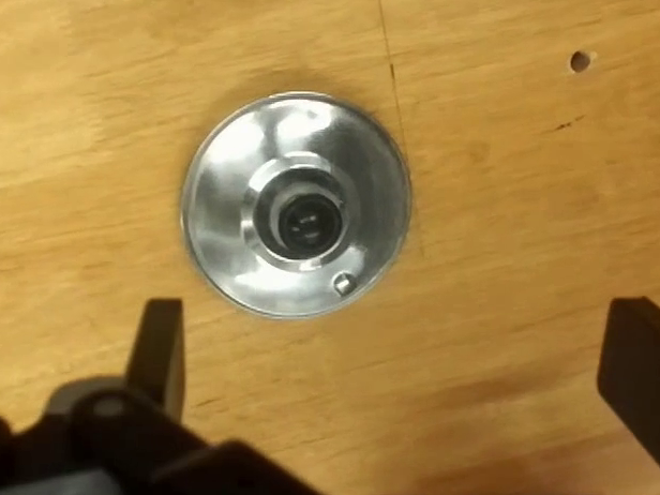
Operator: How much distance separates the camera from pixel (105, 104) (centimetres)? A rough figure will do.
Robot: 30 cm
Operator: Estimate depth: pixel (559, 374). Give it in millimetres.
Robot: 374 mm
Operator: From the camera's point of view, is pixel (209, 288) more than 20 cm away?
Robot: yes
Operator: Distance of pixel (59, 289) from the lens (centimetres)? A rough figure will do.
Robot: 31 cm
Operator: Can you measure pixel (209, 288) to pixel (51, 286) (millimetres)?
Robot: 64 mm
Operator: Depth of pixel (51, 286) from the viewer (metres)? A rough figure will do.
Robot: 0.31 m
